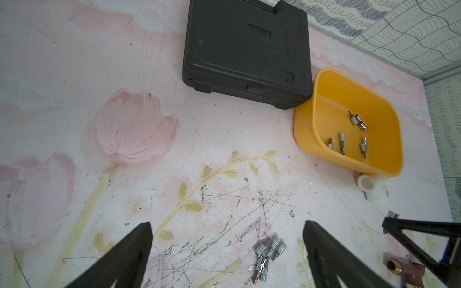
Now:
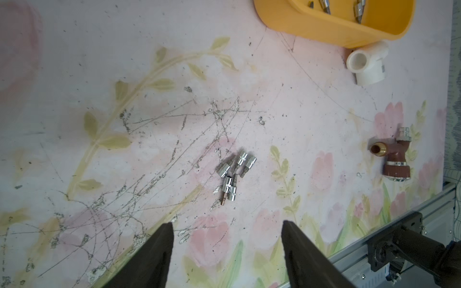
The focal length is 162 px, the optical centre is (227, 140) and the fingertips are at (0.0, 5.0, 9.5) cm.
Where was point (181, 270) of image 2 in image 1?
out of view
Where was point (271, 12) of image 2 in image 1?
[304, 141]
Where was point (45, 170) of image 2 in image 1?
[146, 216]
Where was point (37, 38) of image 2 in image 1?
[175, 135]
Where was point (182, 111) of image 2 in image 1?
[238, 194]
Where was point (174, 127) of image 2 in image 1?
[231, 204]
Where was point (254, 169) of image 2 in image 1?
[283, 255]
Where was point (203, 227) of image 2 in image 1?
out of view
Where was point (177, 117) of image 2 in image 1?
[234, 197]
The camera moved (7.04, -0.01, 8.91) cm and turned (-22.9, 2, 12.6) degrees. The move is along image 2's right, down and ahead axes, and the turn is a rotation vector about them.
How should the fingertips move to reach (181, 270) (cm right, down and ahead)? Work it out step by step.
In image 1: out of view, so can't triangulate
Depth by eye ≈ 21.4 cm
Right of the camera ≈ -6.0 cm
Down from the camera ≈ 16.2 cm
Offset = (right, down, depth) − fingertips = (-6.0, 16.2, 21.4) − (0.0, 5.0, 9.5) = (-6.0, 11.2, 11.9) cm
Between the fingers? no
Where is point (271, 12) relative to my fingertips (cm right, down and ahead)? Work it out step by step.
In image 1: (304, 141)
Lens distortion: small, but non-square pixels can throw off triangulation
Depth by eye ≈ 19.4 cm
Right of the camera ≈ 5.3 cm
Down from the camera ≈ -14.4 cm
Offset = (right, down, depth) − fingertips = (5.3, -14.4, 19.4) − (0.0, 5.0, 9.5) = (5.3, -19.4, 9.9) cm
Between the fingers? no
